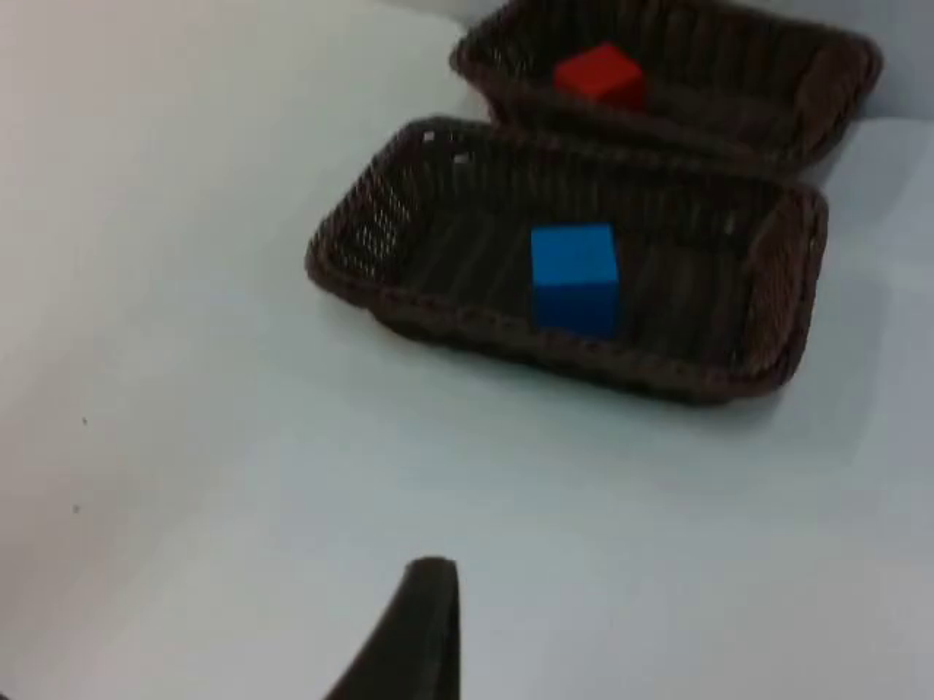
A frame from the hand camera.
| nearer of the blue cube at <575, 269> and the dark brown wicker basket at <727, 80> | the blue cube |
